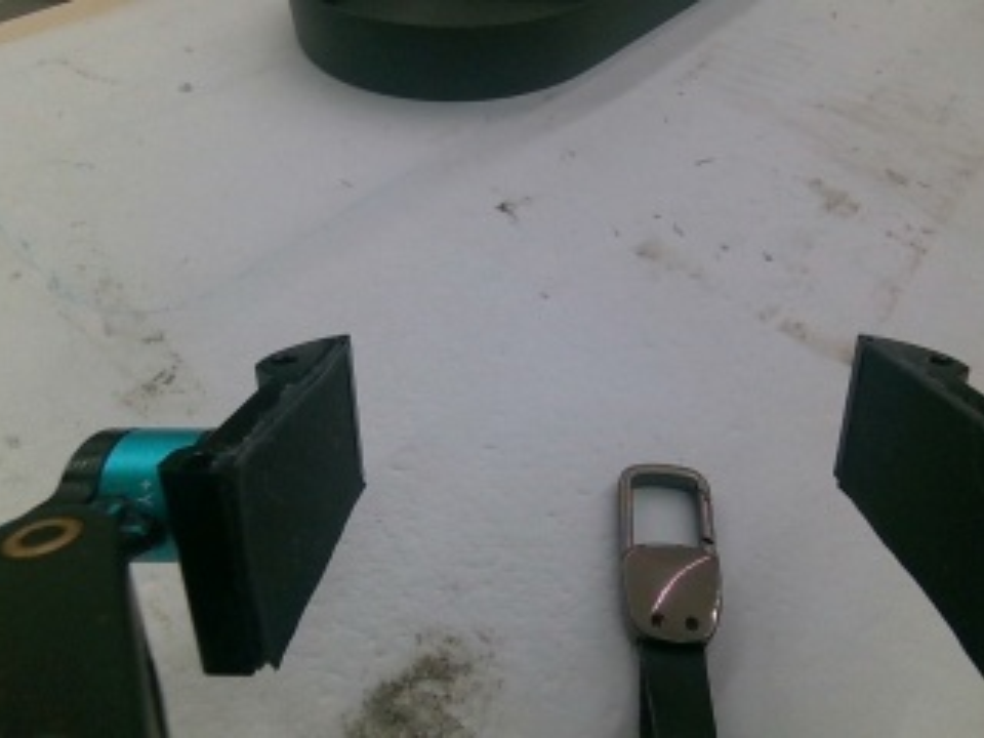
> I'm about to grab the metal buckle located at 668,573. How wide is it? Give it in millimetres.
20mm.
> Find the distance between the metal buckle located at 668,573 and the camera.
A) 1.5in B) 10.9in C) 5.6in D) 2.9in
C)
